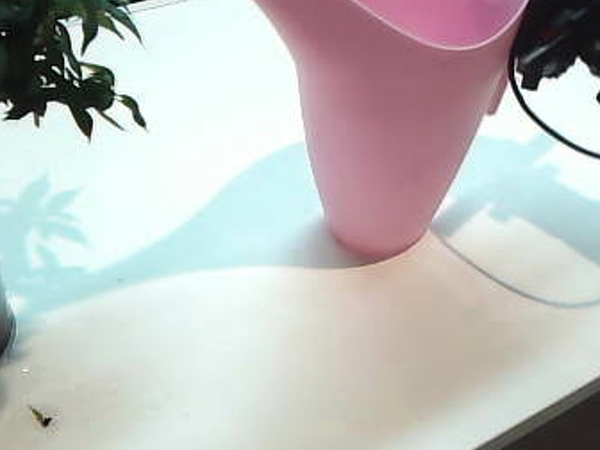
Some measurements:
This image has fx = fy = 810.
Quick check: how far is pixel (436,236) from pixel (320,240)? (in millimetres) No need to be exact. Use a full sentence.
A string stretched from pixel (436,236) to pixel (320,240) would measure 91 millimetres.
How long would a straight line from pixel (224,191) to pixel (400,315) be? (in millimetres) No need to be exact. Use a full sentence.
The distance separating pixel (224,191) and pixel (400,315) is roughly 175 millimetres.
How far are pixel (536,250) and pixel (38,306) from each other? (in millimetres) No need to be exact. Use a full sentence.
The straight-line distance between pixel (536,250) and pixel (38,306) is 371 millimetres.
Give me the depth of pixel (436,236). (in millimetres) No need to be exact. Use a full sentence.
The estimated depth of pixel (436,236) from the camera is 631 millimetres.
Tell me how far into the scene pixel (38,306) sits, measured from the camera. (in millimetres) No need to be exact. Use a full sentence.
Pixel (38,306) is at a depth of 548 millimetres.
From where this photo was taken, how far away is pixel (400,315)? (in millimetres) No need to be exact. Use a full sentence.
The range from the camera to pixel (400,315) is 573 millimetres.
